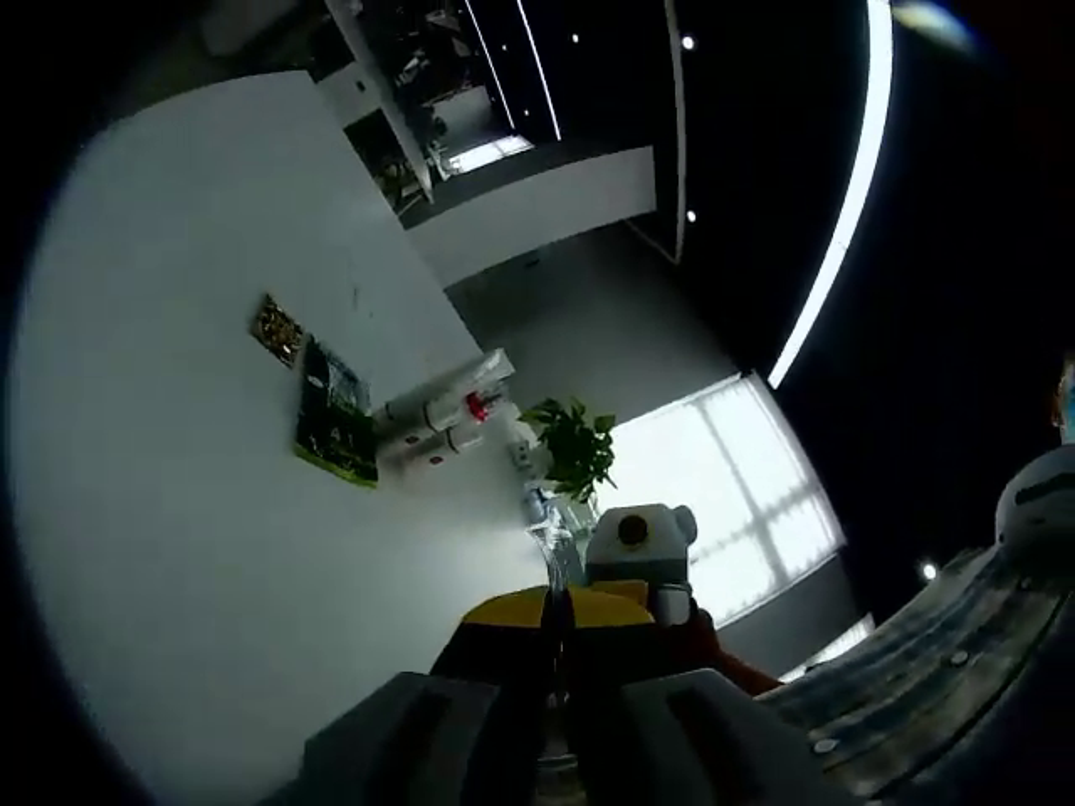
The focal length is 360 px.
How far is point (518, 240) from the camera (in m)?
2.623
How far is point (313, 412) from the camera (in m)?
0.281
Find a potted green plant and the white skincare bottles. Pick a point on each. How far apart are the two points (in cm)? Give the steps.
Potted green plant: at (573, 444), depth ≈ 118.4 cm
White skincare bottles: at (440, 413), depth ≈ 37.2 cm
Gap across the image ≈ 20.4 cm
Depth gap = 118.4 - 37.2 = 81.2 cm
Distance = √(gap across the image² + depth gap²) = √(20.4² + 81.2²) = 83.7 cm
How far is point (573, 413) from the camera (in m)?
1.257
